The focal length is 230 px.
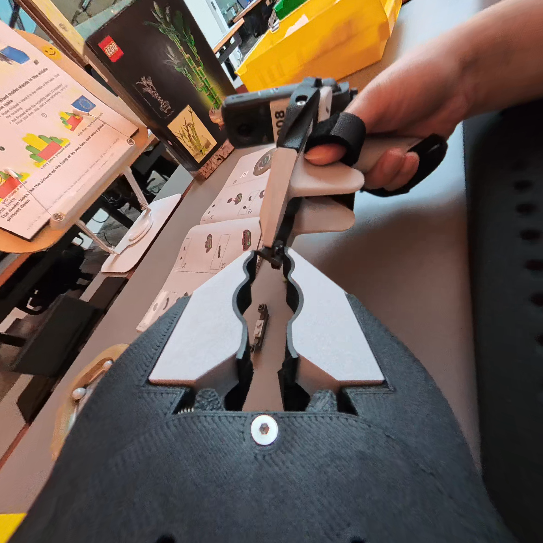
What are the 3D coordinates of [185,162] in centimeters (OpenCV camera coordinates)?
(-18.9, -24.1, 50.2)

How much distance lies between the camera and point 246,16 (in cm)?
352.3

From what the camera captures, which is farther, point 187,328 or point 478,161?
point 478,161

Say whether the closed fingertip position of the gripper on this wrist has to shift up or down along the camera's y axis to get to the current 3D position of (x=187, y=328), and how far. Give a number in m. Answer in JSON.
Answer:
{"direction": "down", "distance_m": 0.034}

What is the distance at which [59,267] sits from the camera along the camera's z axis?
1773mm

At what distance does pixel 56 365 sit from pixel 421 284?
526mm

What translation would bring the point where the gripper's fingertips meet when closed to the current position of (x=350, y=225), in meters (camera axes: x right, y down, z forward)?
(0.061, -0.021, 0.022)

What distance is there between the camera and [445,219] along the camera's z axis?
0.625 feet

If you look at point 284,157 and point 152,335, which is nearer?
point 152,335

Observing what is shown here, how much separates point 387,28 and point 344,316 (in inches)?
20.44

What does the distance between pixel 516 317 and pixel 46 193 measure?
0.558 m

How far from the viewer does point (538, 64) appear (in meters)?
0.150

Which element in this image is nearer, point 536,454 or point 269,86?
point 536,454

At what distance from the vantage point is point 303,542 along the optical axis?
37mm

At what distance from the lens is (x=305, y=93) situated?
15.2 cm

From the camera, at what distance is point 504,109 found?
19.6 centimetres

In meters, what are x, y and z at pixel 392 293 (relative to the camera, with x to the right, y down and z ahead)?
(0.095, 0.017, 0.179)

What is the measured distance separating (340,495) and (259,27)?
5.362 m

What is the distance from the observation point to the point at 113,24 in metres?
0.357

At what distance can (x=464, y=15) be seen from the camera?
346 mm

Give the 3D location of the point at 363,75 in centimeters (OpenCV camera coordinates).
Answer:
(16.6, -35.3, 41.0)

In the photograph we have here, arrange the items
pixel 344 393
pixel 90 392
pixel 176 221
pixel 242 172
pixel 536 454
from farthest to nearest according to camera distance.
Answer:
pixel 176 221 → pixel 242 172 → pixel 90 392 → pixel 536 454 → pixel 344 393

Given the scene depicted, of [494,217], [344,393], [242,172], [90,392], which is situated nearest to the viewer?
[344,393]

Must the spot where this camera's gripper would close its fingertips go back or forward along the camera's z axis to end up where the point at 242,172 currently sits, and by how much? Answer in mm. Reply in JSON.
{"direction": "forward", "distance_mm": 291}

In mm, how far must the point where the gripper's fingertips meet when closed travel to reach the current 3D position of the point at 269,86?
518

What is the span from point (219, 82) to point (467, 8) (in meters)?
0.431

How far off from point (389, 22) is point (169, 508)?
586 millimetres
